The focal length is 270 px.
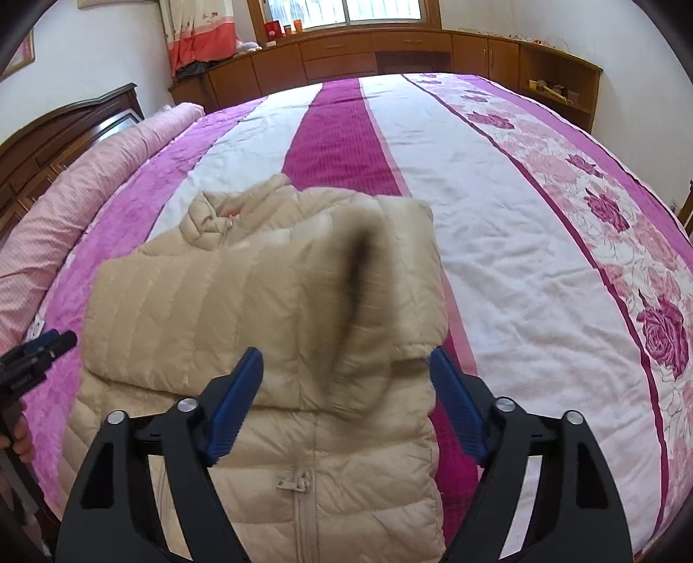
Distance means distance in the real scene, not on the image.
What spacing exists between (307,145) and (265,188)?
226mm

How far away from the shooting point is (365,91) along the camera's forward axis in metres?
0.800

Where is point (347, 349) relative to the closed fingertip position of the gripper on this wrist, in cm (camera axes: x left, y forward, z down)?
(-0.1, 4.0, 0.6)

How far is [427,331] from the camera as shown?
167 mm

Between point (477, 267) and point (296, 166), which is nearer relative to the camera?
point (477, 267)

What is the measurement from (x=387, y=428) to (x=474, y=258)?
0.607ft

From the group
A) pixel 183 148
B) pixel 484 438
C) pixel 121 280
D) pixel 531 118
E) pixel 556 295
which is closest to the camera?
pixel 484 438

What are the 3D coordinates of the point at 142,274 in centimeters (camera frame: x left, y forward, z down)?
(23.5, 24.7, -1.1)

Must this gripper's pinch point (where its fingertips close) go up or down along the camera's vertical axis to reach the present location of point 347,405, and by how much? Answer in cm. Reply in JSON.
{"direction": "down", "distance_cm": 4.7}

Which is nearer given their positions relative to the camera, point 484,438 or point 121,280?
point 484,438

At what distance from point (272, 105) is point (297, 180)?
2.573 feet

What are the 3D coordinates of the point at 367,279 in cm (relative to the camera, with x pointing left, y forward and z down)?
(-1.6, 17.8, -0.3)

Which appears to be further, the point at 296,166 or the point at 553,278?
the point at 296,166

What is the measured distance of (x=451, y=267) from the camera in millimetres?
250

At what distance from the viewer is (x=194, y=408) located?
67 millimetres

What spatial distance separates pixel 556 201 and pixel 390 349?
34.2 cm

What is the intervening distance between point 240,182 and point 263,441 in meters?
0.435

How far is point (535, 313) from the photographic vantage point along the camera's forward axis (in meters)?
0.198

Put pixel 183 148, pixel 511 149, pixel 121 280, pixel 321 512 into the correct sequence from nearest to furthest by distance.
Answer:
pixel 321 512 < pixel 121 280 < pixel 511 149 < pixel 183 148

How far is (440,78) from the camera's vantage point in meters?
0.912

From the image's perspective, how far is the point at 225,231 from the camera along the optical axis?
1.089 feet

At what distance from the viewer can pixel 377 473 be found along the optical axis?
0.457 feet

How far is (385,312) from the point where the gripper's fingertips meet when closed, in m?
0.054

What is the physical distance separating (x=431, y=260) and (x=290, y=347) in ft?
0.411

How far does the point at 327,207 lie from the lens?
0.965 feet

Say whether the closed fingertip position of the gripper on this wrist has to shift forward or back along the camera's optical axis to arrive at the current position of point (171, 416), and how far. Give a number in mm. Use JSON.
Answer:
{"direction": "back", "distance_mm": 67}

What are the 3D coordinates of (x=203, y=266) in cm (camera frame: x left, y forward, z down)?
(13.6, 23.4, -1.6)
